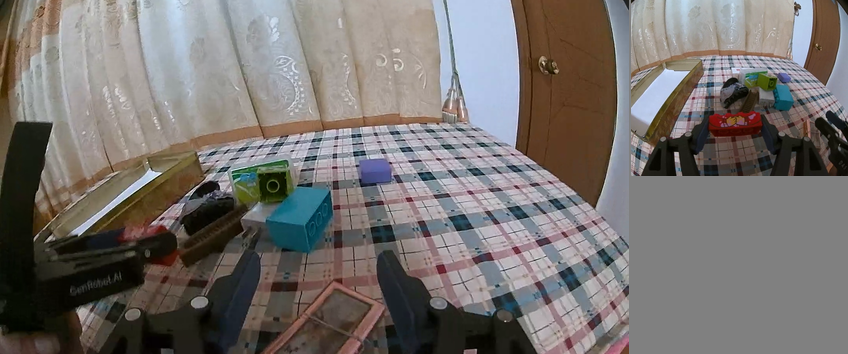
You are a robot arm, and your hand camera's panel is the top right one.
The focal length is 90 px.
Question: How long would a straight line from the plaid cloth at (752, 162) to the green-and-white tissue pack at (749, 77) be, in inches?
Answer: 7.2 in.

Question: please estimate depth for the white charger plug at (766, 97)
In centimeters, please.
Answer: 19.7 cm.

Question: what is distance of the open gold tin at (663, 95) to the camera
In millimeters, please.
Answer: 190 mm.

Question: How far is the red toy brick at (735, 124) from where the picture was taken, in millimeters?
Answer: 98 mm.

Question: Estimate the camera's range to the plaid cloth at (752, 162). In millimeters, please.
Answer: 103 mm.

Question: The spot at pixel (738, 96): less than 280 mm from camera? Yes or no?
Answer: Yes.

